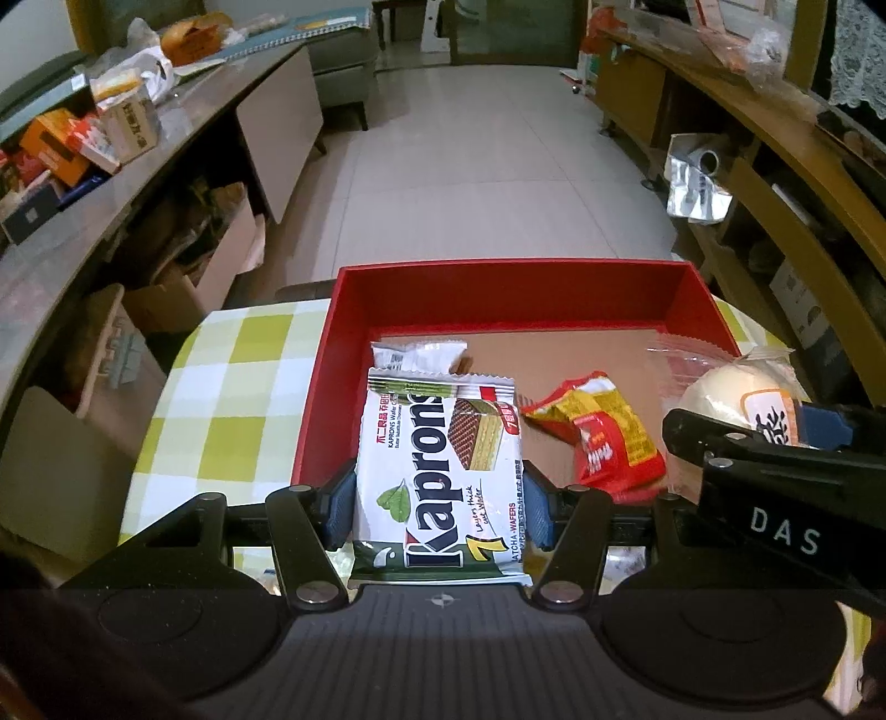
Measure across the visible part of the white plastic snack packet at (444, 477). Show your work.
Physical size ≈ 5.5 cm
Opposite edges: (357, 474), (521, 481)
Size in the image = √((521 − 357)² + (481 − 474)²) = 164 px
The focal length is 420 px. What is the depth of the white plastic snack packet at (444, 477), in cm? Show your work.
Distance from the camera = focal length × physical size ÷ size in the image = 420 × 5.5 ÷ 164 = 14.1 cm
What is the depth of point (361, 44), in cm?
97.4
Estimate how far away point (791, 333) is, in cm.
50.4
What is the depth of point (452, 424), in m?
0.146
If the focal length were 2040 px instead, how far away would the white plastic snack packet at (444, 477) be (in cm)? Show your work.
Distance from the camera = focal length × physical size ÷ size in the image = 2040 × 5.5 ÷ 164 = 68.4 cm
